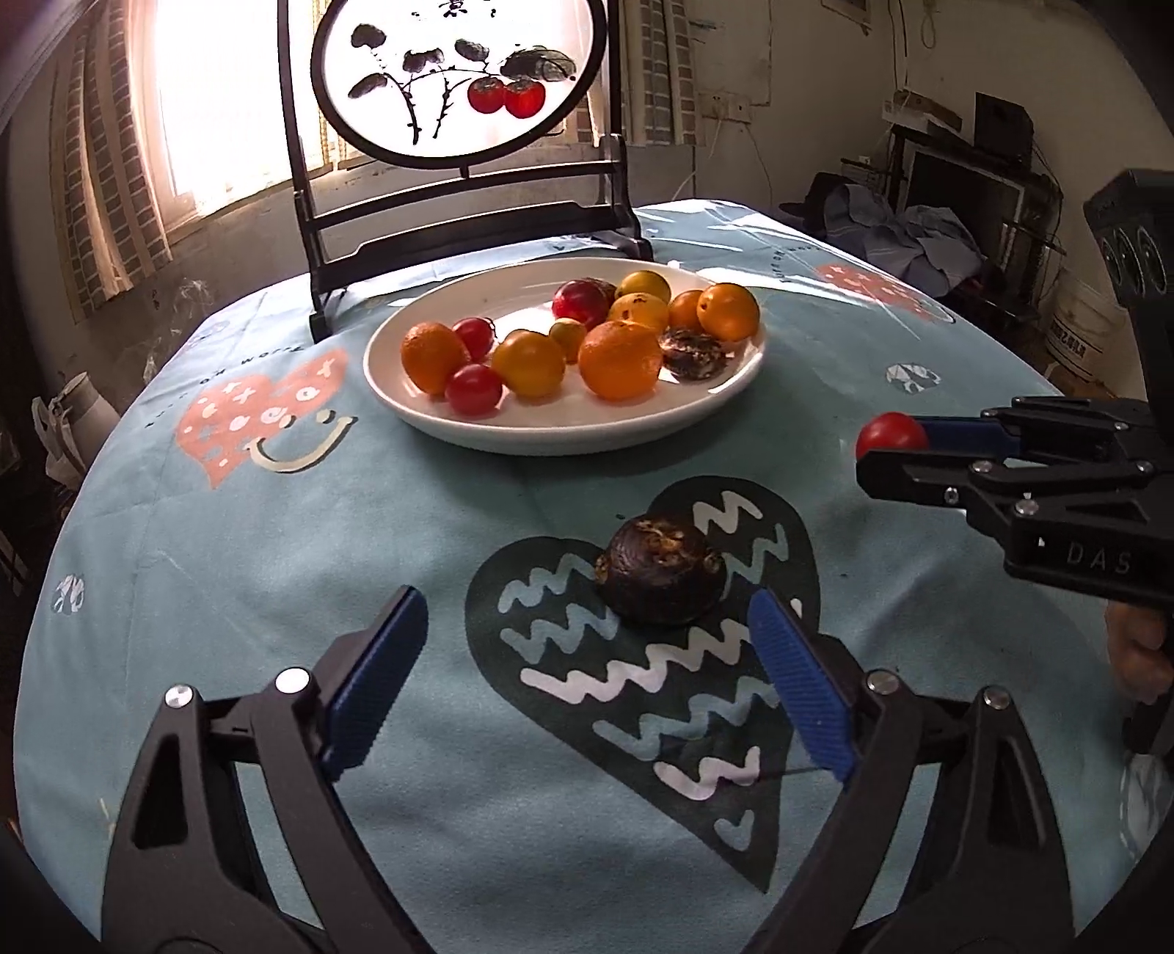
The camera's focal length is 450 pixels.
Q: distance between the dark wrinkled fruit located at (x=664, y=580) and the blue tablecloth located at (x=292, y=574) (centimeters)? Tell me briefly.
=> ~16.4 centimeters
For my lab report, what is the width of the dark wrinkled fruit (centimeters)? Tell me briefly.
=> 4.6 centimeters
